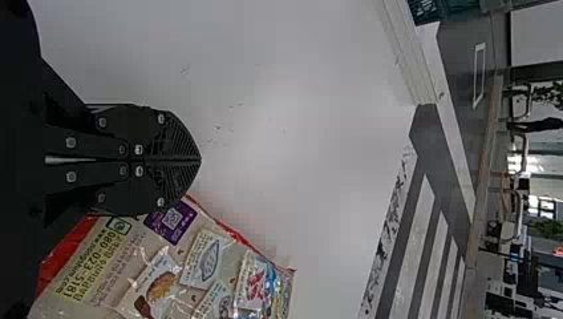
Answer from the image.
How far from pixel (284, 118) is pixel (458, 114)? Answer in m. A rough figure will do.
4.76 m
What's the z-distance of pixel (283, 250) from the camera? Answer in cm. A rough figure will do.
32 cm
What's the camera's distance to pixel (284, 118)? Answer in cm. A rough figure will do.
31 cm
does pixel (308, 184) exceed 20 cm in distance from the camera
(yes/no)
yes
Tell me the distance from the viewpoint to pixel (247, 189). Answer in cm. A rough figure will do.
28 cm
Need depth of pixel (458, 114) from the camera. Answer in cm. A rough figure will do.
427 cm
